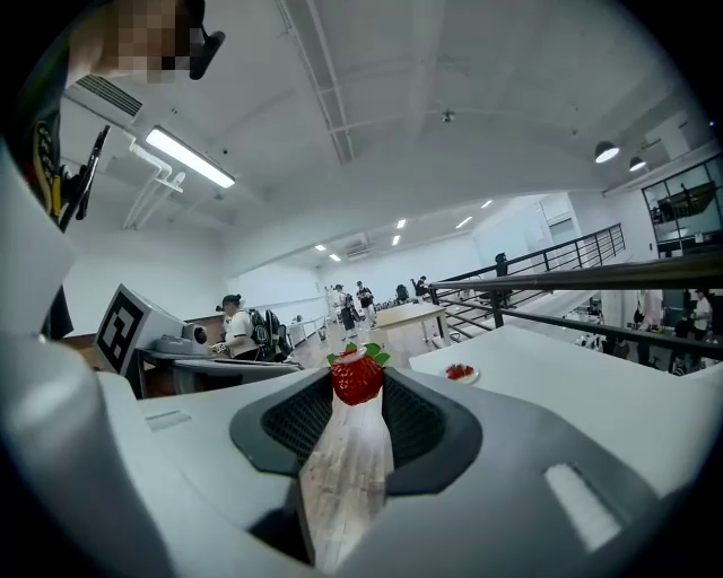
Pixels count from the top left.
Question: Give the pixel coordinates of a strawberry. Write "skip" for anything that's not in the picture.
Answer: (356, 381)

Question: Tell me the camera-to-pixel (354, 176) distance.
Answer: about 2.61 m

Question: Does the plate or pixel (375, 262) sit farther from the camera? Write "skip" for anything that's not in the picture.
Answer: pixel (375, 262)

